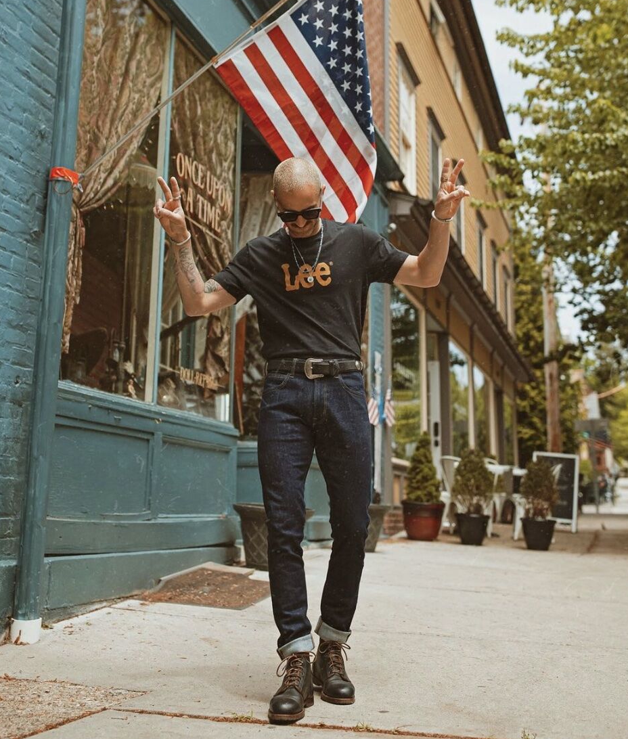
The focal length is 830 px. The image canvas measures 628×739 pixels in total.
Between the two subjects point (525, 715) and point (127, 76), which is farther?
point (127, 76)

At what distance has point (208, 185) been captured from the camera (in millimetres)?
6687

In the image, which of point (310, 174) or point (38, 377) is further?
point (38, 377)

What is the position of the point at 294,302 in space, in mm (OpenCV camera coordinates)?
(-76, -267, 3299)

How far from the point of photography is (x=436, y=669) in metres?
3.73

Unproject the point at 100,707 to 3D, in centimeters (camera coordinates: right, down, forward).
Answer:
(-76, 121, 298)

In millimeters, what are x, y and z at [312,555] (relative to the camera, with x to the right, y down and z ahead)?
(-15, 1658, 7427)

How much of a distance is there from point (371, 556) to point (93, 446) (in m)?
3.96

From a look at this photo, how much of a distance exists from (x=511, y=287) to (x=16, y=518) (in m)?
26.4

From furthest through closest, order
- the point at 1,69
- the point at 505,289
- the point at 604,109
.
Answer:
the point at 505,289 > the point at 604,109 > the point at 1,69

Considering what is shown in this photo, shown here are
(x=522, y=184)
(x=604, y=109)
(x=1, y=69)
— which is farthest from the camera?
(x=522, y=184)

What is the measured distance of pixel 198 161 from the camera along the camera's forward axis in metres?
6.53

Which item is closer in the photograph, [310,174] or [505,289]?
[310,174]

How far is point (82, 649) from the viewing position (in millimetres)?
3839

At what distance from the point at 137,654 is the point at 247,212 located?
19.0 feet

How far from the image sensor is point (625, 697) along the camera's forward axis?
3329 millimetres

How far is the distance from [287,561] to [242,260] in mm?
1217

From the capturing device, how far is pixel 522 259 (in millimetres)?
25125

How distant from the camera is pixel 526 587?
6496 millimetres

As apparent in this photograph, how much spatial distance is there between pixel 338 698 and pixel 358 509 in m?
0.69

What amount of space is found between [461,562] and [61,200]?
546 cm

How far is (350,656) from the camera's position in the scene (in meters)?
3.92

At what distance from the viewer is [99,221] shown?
510 centimetres
